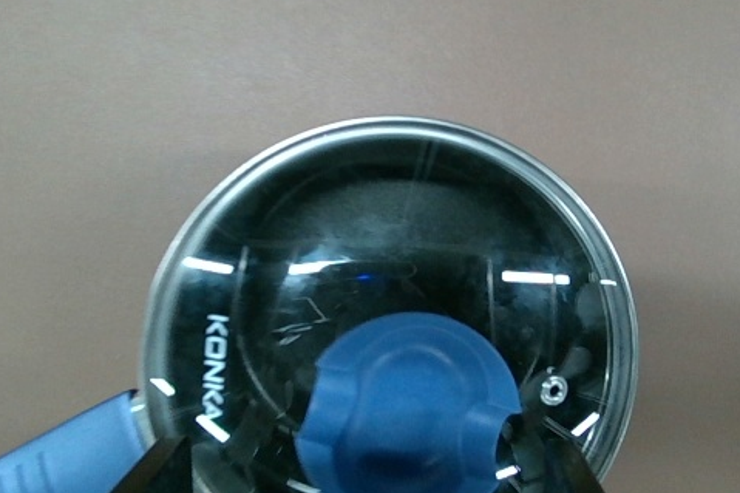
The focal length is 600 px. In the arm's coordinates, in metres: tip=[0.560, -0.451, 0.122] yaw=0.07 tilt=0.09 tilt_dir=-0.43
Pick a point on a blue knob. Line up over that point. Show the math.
Blue knob: pixel (411, 422)
Going straight down, the gripper lands at: (370, 451)
Offset right in the picture ≈ 0.011 m
Offset up in the picture ≈ 0.010 m
Picture right, in the arm's axes = (cos(yaw), sin(yaw)) = (cos(0.07), sin(0.07)) = (0.998, 0.070)
Picture up, in the arm's axes = (-sin(yaw), cos(yaw)) = (-0.070, 0.998)
Move = offset right × picture right + offset up × picture up = 0.011 × (0.998, 0.070) + 0.010 × (-0.070, 0.998) = (0.010, 0.011) m
Goal = tip + move = (0.560, -0.451) + (0.010, 0.011) = (0.570, -0.440) m
Length of the move = √(0.010² + 0.011²) = 0.015 m
Lined up to begin with (within 0.02 m)? 0.015 < 0.02, so yes
